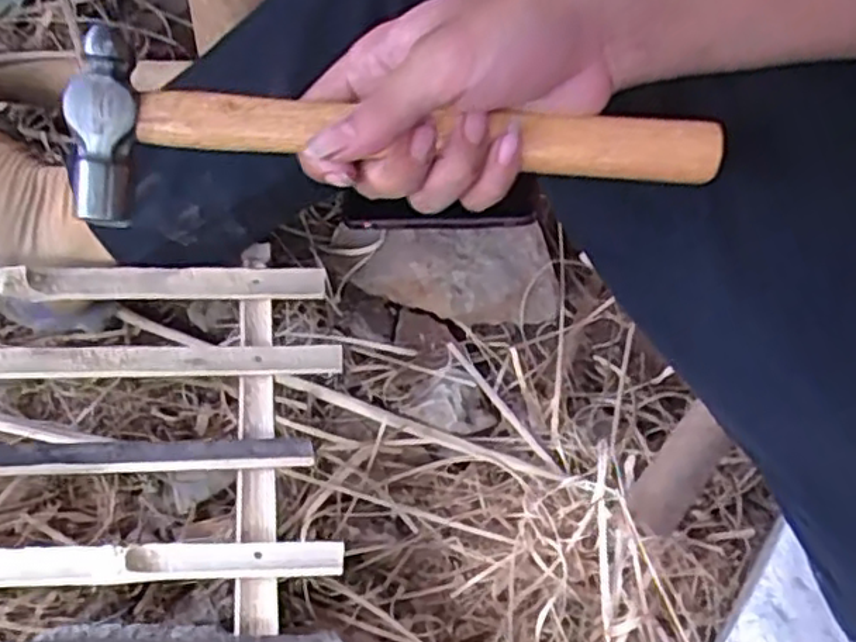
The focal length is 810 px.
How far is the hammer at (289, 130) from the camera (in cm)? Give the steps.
Edges: (68, 81), (707, 183)
Actual span parallel to the image plane: about 27.2 cm
Apparent span = sqrt((707 - 68)^2 + (183 - 81)^2) = 647 px
Depth = focal length * actual span / apparent span = 810 * 27.2 / 647 = 34.1 cm
